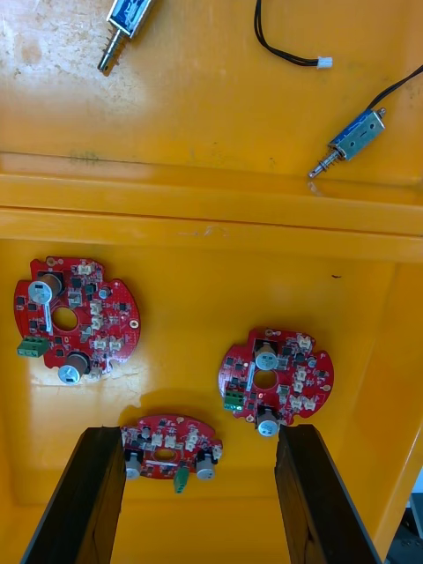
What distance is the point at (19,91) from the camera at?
About 20.0 cm.
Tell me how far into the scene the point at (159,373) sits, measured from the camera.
Maybe 27.9 cm.
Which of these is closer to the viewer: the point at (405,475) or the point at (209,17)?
The closer one is the point at (209,17).
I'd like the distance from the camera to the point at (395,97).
Maybe 21.8 cm.
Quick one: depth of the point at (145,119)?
Somewhere near 21.1 cm.
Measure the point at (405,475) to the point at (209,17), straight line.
My estimate is 33.4 cm.
